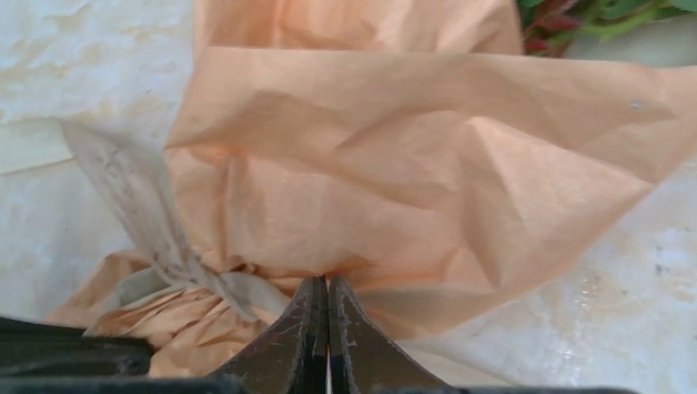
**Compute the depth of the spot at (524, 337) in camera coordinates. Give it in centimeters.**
It's about 18.2 cm away.

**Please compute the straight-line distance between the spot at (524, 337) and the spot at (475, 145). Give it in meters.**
Around 0.095 m.

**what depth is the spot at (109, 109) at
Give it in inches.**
The depth is 9.1 in.

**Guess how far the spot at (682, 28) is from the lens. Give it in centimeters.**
The depth is 19.7 cm.

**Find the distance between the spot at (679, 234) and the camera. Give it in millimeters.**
Its depth is about 182 mm.

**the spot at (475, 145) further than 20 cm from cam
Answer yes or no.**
no

